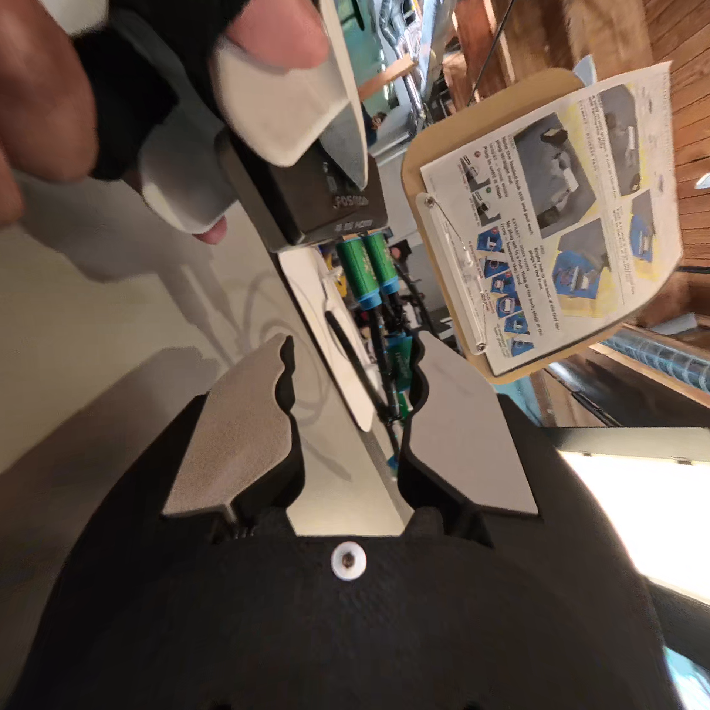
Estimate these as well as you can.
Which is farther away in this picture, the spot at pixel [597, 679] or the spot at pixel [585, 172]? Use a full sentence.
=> Between the spot at pixel [597, 679] and the spot at pixel [585, 172], the more distant from the lens is the spot at pixel [585, 172].
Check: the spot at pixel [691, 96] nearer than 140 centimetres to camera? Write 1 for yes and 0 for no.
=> 0
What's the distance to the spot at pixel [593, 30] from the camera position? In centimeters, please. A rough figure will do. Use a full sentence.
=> From the lens, the spot at pixel [593, 30] is about 226 centimetres away.
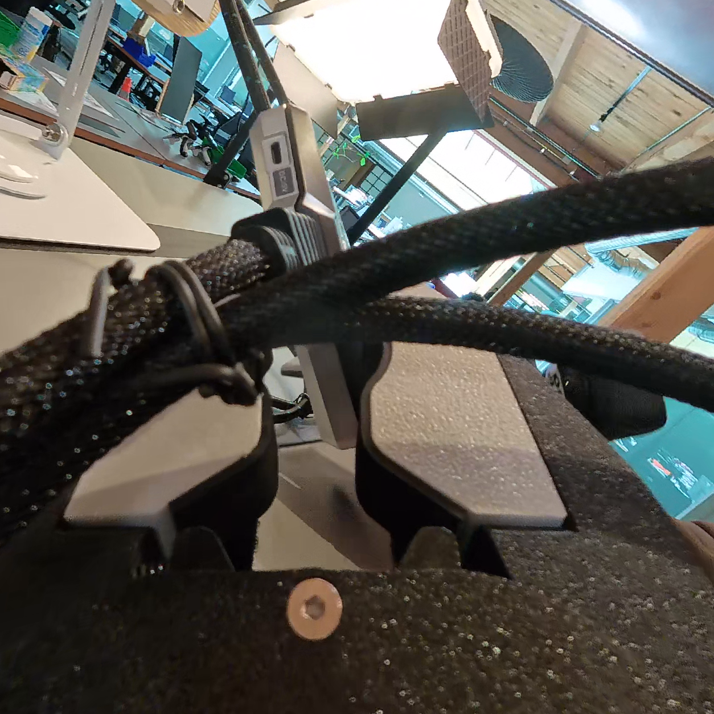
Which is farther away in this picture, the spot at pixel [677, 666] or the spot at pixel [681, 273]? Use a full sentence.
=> Between the spot at pixel [677, 666] and the spot at pixel [681, 273], the more distant from the lens is the spot at pixel [681, 273].
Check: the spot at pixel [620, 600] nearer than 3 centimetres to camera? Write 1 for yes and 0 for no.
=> 0
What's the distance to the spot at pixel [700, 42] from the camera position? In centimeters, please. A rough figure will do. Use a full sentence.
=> From the lens, the spot at pixel [700, 42] is about 172 centimetres away.
